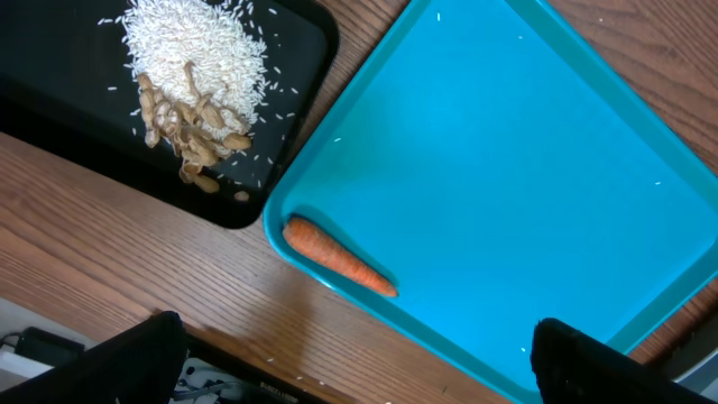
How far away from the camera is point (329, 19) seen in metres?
0.28

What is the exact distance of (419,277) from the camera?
368 mm

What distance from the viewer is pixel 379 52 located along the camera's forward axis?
285 mm

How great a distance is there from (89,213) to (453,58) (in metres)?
0.35

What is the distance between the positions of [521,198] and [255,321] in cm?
29.2

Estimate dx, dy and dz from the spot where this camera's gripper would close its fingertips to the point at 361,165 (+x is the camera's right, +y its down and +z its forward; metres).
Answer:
(0.002, -0.067, 0.232)

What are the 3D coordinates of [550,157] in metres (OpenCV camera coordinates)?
(0.176, -0.042, 0.337)

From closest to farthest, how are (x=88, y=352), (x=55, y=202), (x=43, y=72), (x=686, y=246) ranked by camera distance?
(x=88, y=352) → (x=43, y=72) → (x=55, y=202) → (x=686, y=246)

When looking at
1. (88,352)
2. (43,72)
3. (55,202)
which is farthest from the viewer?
(55,202)

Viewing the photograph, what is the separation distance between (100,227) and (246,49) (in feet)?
0.69

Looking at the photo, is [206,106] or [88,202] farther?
[88,202]

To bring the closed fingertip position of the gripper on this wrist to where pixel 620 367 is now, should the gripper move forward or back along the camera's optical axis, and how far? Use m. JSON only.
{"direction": "back", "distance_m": 0.028}

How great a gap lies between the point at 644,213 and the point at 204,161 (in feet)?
1.38

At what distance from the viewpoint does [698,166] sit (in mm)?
334

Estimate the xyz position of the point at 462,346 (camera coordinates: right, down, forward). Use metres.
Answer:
(0.113, 0.157, 0.398)

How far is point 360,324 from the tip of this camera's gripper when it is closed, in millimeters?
302

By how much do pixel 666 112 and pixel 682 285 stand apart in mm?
188

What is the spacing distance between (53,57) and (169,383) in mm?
320

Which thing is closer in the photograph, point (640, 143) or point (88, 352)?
point (88, 352)

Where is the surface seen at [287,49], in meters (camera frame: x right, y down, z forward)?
(-0.058, -0.123, 0.293)

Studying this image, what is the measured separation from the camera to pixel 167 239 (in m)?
0.34

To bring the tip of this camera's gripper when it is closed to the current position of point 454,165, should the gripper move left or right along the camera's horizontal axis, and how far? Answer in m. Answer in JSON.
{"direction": "right", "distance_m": 0.087}

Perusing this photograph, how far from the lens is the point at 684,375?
1.274ft

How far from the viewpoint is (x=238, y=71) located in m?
0.29

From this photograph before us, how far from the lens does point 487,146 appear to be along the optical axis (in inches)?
12.96

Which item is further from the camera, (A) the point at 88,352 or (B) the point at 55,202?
(B) the point at 55,202

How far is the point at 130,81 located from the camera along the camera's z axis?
0.29 metres
